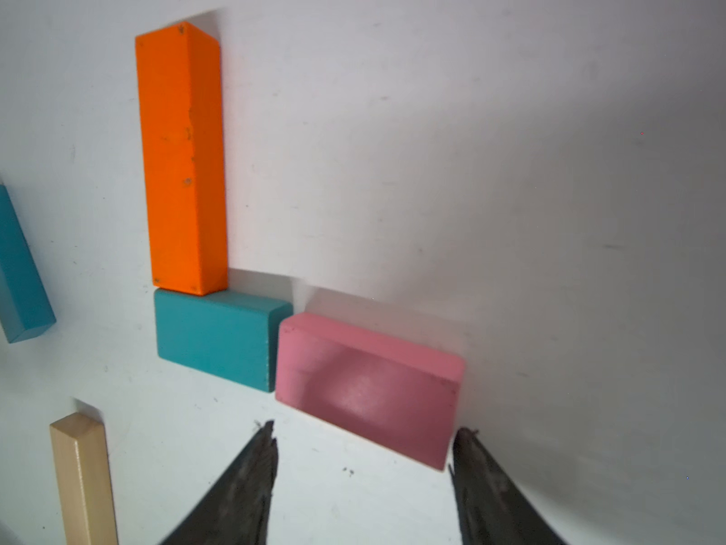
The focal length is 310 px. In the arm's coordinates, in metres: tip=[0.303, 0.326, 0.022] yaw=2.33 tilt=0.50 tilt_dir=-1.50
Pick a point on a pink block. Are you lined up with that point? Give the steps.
Pink block: pixel (368, 392)
Going straight down, the gripper lands at: (386, 419)
Offset right in the image ≈ 0.000 m
Offset up in the image ≈ 0.019 m
Image right, in the arm's axes = (cos(yaw), sin(yaw)) = (cos(2.33), sin(2.33)) = (-0.688, 0.725)
Image up, in the arm's axes = (-sin(yaw), cos(yaw)) = (-0.725, -0.688)
Move = offset right * image right + offset up * image up = 0.000 * (-0.688, 0.725) + 0.019 * (-0.725, -0.688) = (-0.014, -0.013) m
New position = tip + move = (0.303, 0.326) + (-0.014, -0.013) = (0.289, 0.313) m
Length of the move = sqrt((-0.014)^2 + (-0.013)^2) = 0.019 m
Lined up (within 0.02 m)? 0.019 < 0.02, so yes
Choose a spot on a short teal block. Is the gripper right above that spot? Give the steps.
Short teal block: pixel (213, 339)
Going straight down, the gripper lands at: (386, 419)
Offset right in the image ≈ -0.063 m
Offset up in the image ≈ 0.022 m
Image right, in the arm's axes = (cos(yaw), sin(yaw)) = (cos(2.33), sin(2.33)) = (-0.688, 0.725)
Image up, in the arm's axes = (-sin(yaw), cos(yaw)) = (-0.725, -0.688)
Move = offset right * image right + offset up * image up = -0.063 * (-0.688, 0.725) + 0.022 * (-0.725, -0.688) = (0.027, -0.061) m
New position = tip + move = (0.303, 0.326) + (0.027, -0.061) = (0.330, 0.265) m
Length of the move = sqrt(0.027^2 + (-0.061)^2) = 0.067 m
Lined up (within 0.02 m)? 0.067 >= 0.02, so no
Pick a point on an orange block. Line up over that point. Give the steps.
Orange block: pixel (181, 160)
Going straight down, the gripper lands at: (386, 419)
Offset right in the image ≈ -0.074 m
Offset up in the image ≈ 0.084 m
Image right, in the arm's axes = (cos(yaw), sin(yaw)) = (cos(2.33), sin(2.33)) = (-0.688, 0.725)
Image up, in the arm's axes = (-sin(yaw), cos(yaw)) = (-0.725, -0.688)
Move = offset right * image right + offset up * image up = -0.074 * (-0.688, 0.725) + 0.084 * (-0.725, -0.688) = (-0.010, -0.111) m
New position = tip + move = (0.303, 0.326) + (-0.010, -0.111) = (0.293, 0.215) m
Length of the move = sqrt((-0.010)^2 + (-0.111)^2) = 0.111 m
Already lined up (within 0.02 m)? 0.111 >= 0.02, so no
